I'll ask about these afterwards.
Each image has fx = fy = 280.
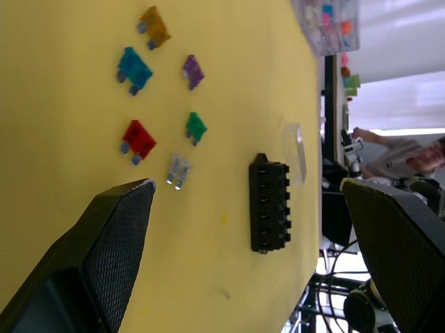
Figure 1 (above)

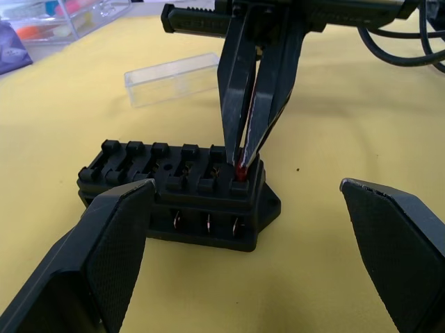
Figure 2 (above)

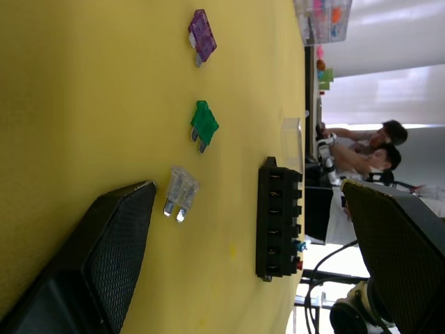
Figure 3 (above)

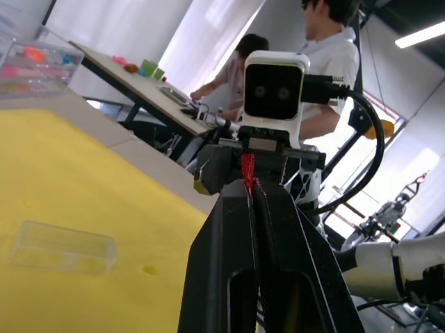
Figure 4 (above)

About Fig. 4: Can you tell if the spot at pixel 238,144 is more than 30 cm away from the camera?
no
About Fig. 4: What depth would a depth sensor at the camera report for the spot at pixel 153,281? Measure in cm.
32.5 cm
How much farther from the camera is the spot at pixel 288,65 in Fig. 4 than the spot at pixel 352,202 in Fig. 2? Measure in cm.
10.4 cm
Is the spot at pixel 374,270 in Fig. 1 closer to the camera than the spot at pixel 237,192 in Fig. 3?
yes
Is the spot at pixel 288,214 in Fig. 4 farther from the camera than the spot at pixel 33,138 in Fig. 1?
no
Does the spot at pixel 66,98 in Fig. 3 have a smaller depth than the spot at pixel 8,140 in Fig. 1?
yes
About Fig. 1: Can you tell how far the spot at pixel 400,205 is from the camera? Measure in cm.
7.1 cm
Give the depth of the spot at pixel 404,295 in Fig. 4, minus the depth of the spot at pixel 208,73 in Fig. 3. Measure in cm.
16.6 cm
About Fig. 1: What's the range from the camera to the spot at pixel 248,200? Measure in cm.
28.2 cm
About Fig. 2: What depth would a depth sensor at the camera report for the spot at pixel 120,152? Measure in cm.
14.8 cm
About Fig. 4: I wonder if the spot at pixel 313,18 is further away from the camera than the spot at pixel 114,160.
yes
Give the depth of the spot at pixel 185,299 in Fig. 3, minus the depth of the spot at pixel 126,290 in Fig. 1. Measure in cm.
4.1 cm
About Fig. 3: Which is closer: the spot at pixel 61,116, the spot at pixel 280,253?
the spot at pixel 61,116
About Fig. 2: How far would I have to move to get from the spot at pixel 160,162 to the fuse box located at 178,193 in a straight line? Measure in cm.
2.7 cm
